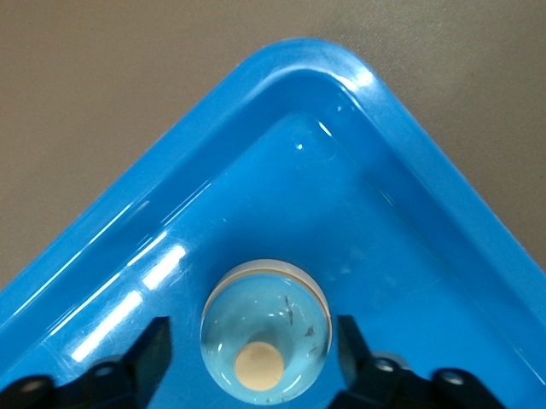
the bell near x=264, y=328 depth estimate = 5.3 in.
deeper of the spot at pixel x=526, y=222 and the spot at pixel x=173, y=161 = The spot at pixel x=526, y=222.
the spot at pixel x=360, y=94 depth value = 5.2 in.
